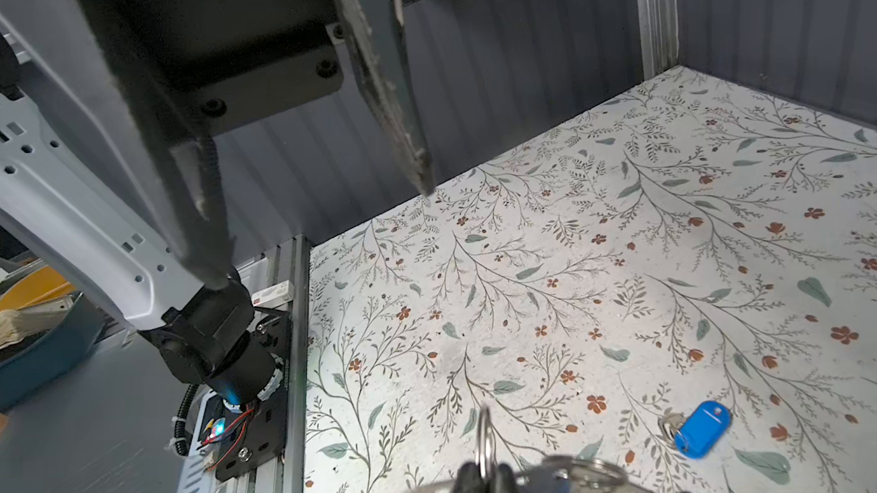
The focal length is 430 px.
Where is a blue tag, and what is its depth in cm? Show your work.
Pixel: (698, 433)
Edge pixels: (683, 453), (722, 404)
Span in the image = sqrt((722 - 683)^2 + (453 - 404)^2) = 63 px
Physical span ≈ 4.8 cm
Distance = focal length * physical span / span in the image = 430 * 4.8 / 63 = 32.8 cm
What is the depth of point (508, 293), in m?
0.49
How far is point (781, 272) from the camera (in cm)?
39.6
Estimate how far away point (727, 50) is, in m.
0.69
